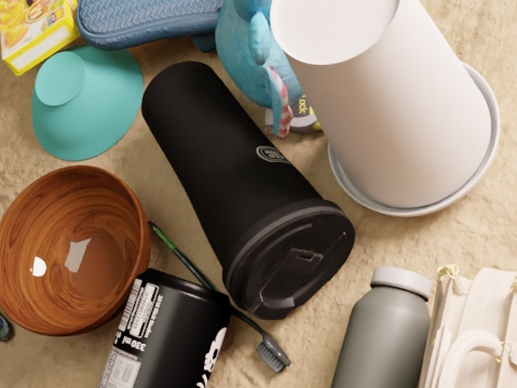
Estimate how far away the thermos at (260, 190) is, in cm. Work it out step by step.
Opposite edges: (143, 92), (322, 286)
Physical size across the line of sight ≈ 21.1 cm
Size in pixels = √((322 − 143)² + (286 − 92)²) = 264 px
Focal length ≈ 990 px
Distance from the camera = focal length × physical size / size in pixels = 990 × 21.1 / 264 = 79.1 cm
